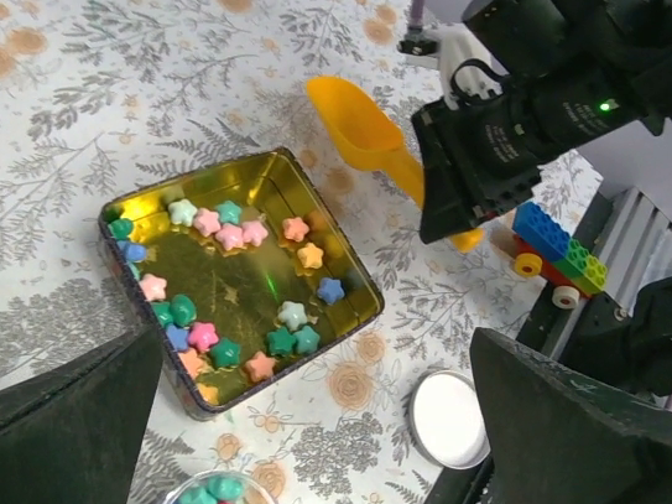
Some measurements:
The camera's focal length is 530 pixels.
Operator: Where's the yellow scoop relative to the claw, left or right?
Robot: Right for the yellow scoop.
Operator: Still short of the yellow scoop after the jaws advance 50 centimetres straight ahead?
Robot: no
Operator: How far is the gold tin at 238,282 in front of your fingers, counting only the direction they point in centimetres?
Robot: Around 20.0 centimetres to go.
Operator: Is the round silver lid positioned to the left or right of the gripper in this frame?
Robot: From what I can see, right.
Operator: How far should I advance the hand so its fingertips are level with the round silver lid in centimetres?
Robot: About 12.5 centimetres, forward only.
Operator: how much do we shift the wrist sideways to center the fingers on the gold tin at 238,282
In centimetres, please.
Robot: Approximately 6.6 centimetres left.
